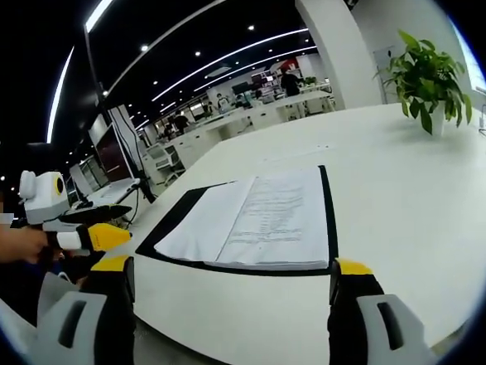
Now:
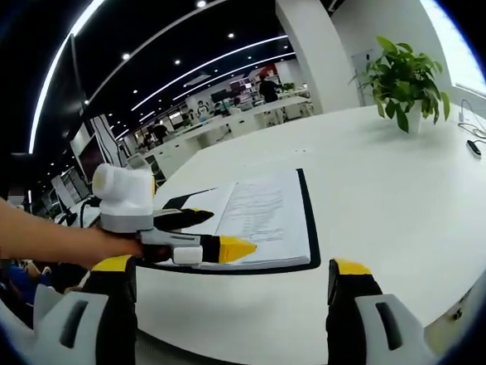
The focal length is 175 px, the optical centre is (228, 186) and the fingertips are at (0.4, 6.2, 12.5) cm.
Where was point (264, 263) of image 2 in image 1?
[280, 265]
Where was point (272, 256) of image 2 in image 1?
[289, 258]
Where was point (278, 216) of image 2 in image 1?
[298, 215]
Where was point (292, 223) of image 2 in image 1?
[311, 223]
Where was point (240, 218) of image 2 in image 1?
[259, 215]
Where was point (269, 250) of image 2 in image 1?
[286, 250]
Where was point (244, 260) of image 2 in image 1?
[259, 260]
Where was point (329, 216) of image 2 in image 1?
[349, 217]
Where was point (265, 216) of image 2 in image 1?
[284, 214]
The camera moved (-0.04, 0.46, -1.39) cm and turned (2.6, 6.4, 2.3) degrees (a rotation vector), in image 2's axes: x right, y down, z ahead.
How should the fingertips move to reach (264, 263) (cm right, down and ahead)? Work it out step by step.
Same point in image 1: (280, 265)
Lens distortion: too large to triangulate
Depth by eye ≈ 24.4 cm
Right of the camera ≈ 5.4 cm
Down from the camera ≈ 11.7 cm
Offset = (right, down, depth) − fingertips = (5.4, 11.7, 24.4) − (0.4, 6.2, 12.5) = (5.0, 5.5, 11.9) cm
Between the fingers? no
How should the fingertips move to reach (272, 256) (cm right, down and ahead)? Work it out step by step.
Same point in image 1: (289, 258)
Lens distortion: too large to triangulate
Depth by eye ≈ 24.6 cm
Right of the camera ≈ 6.7 cm
Down from the camera ≈ 10.7 cm
Offset = (right, down, depth) − fingertips = (6.7, 10.7, 24.6) − (0.4, 6.2, 12.5) = (6.3, 4.5, 12.1) cm
Between the fingers? no
